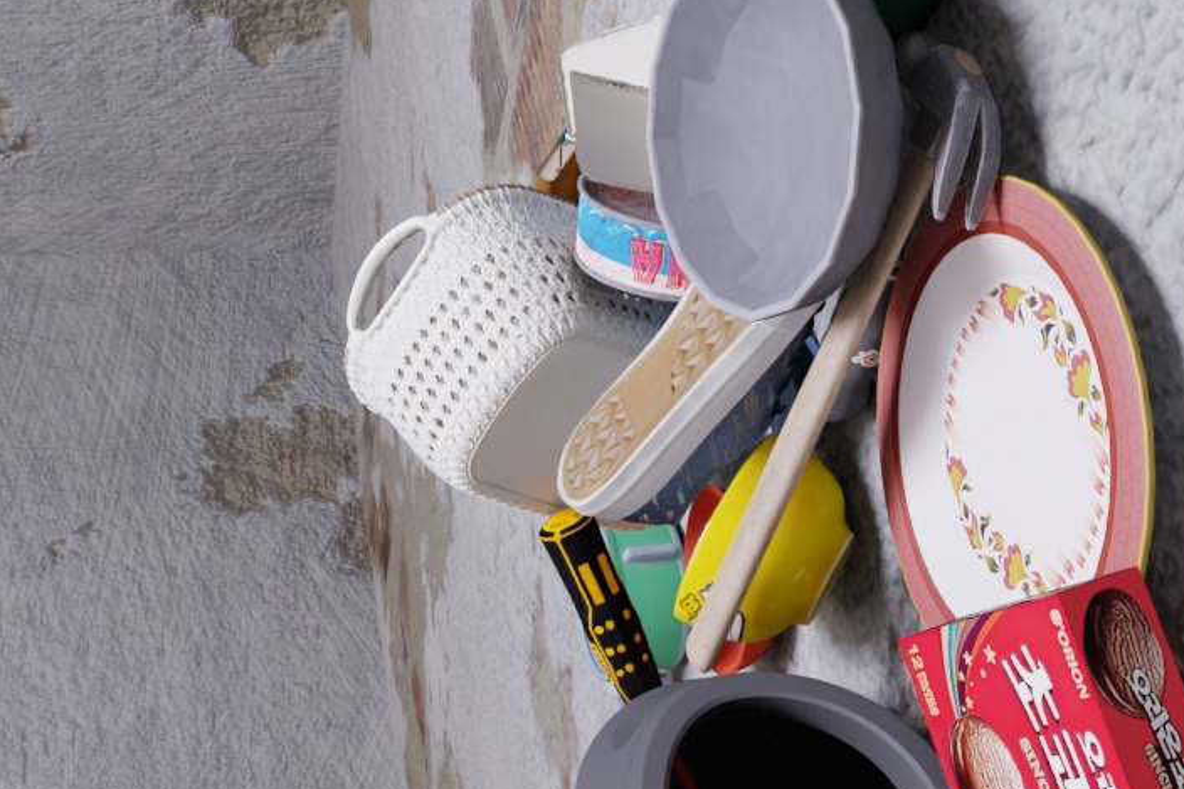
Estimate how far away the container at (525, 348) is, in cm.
98.2
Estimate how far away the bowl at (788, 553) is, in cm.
84.9
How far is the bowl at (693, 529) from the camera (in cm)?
98.5
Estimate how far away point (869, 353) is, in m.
0.776
